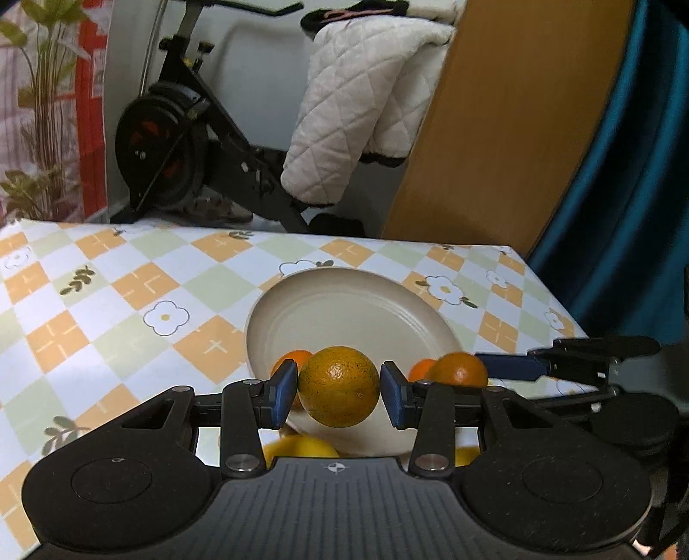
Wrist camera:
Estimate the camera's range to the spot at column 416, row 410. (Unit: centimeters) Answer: Approximately 10.4 centimeters.
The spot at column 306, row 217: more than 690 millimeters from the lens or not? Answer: Yep.
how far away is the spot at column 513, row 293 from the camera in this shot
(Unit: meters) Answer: Approximately 0.442 meters.
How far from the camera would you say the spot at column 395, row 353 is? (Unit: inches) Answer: Approximately 11.6 inches.
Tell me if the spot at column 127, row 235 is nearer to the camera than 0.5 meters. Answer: Yep.
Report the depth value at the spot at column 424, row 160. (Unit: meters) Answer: Approximately 0.546 meters.
